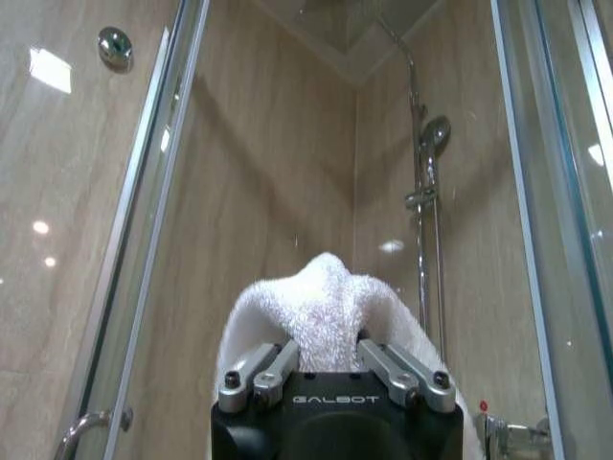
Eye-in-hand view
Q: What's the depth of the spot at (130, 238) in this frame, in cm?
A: About 80.4 cm.
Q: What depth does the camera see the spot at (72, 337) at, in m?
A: About 0.752 m.
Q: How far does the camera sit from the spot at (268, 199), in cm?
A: About 116.2 cm.
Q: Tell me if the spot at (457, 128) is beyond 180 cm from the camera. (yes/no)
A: No.
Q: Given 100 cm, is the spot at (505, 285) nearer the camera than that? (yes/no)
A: Yes.
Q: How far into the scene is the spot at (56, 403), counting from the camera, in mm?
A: About 710 mm.
